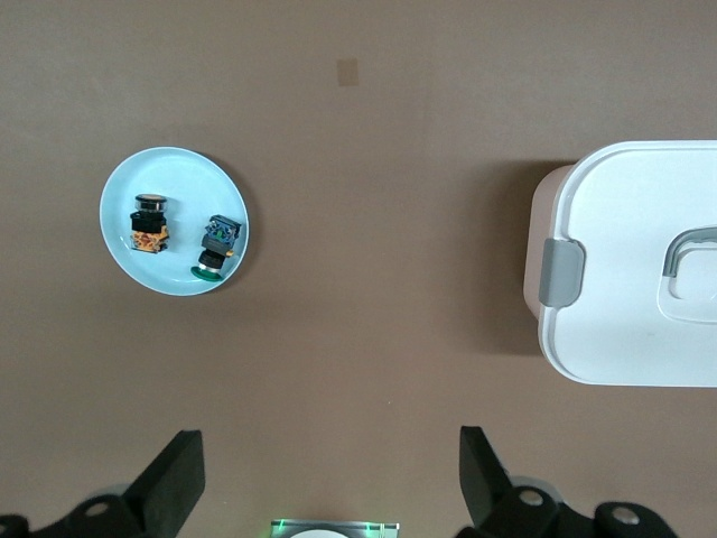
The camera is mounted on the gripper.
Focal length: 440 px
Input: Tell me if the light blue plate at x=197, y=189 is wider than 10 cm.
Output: yes
